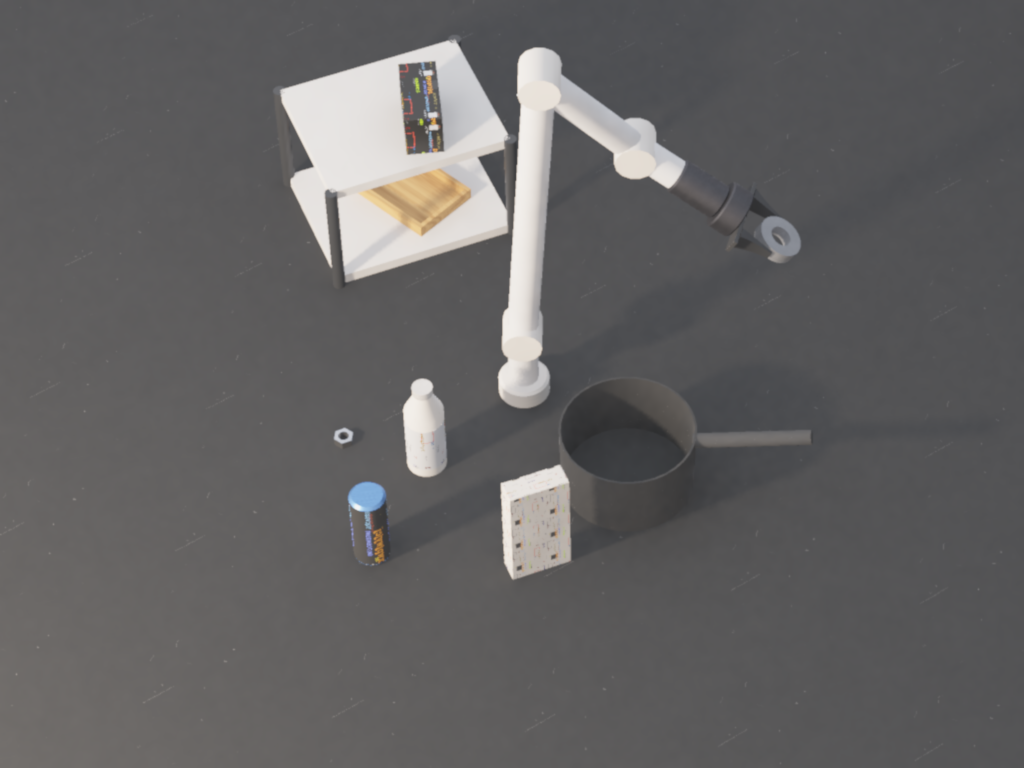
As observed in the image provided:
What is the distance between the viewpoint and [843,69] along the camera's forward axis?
549.4 centimetres

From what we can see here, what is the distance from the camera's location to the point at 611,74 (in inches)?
216.56

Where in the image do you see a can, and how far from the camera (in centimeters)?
[369, 523], 478.4 centimeters

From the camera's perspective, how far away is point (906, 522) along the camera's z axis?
192.51 inches

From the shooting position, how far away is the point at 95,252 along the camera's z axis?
527.4 centimetres

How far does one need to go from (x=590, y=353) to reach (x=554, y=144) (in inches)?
17.56

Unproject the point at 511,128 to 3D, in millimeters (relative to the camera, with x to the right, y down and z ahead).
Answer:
(-1, -411, 5427)

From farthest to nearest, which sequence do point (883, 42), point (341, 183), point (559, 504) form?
point (883, 42) → point (341, 183) → point (559, 504)

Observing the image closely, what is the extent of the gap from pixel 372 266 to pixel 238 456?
1.339ft

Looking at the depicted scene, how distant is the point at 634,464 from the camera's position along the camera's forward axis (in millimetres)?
4967

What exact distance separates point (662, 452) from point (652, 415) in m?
0.06

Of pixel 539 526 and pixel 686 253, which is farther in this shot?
pixel 686 253

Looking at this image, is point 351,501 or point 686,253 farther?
point 686,253

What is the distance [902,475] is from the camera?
194.73 inches

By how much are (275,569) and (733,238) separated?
0.81m

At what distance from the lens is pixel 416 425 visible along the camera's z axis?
16.011ft

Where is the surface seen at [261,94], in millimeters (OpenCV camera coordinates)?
(-408, -471, 5491)

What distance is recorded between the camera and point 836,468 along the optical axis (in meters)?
4.96
